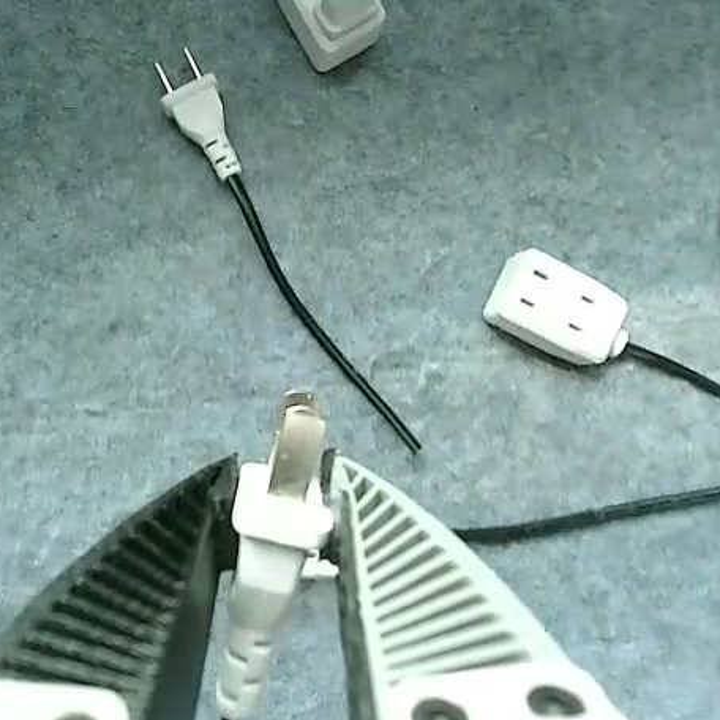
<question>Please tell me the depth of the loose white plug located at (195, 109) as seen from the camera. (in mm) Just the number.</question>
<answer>270</answer>
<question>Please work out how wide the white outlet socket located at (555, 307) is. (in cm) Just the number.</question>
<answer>3.2</answer>
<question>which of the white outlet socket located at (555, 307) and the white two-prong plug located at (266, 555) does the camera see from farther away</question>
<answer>white outlet socket</answer>
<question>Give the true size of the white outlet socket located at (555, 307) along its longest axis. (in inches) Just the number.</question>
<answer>2.1</answer>
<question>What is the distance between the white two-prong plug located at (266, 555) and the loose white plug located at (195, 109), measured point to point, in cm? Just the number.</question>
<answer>20.5</answer>
